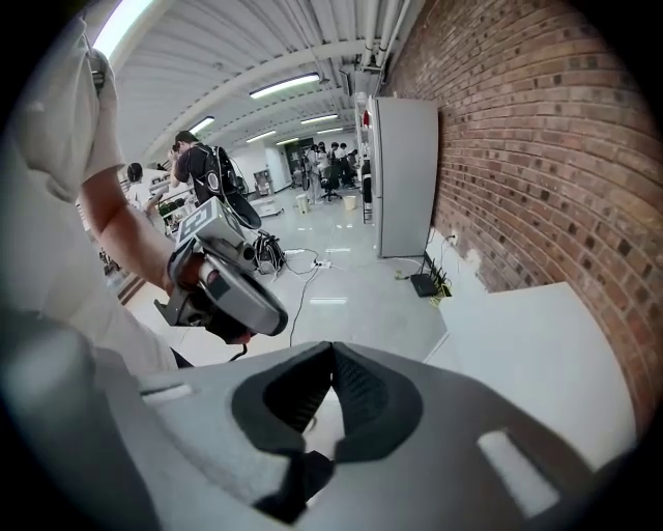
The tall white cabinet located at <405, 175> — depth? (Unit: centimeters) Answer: I'd say 119.2 cm.
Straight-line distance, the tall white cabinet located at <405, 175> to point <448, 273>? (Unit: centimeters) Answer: About 92.8 cm, straight-line.
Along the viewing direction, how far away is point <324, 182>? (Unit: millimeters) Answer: Its depth is about 4278 mm.
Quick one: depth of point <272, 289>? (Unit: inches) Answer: It's 61.9 in away.
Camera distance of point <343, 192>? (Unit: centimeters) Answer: Point <343, 192> sits about 454.6 cm away.
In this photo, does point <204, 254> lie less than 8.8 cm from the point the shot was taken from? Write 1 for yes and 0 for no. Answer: 0
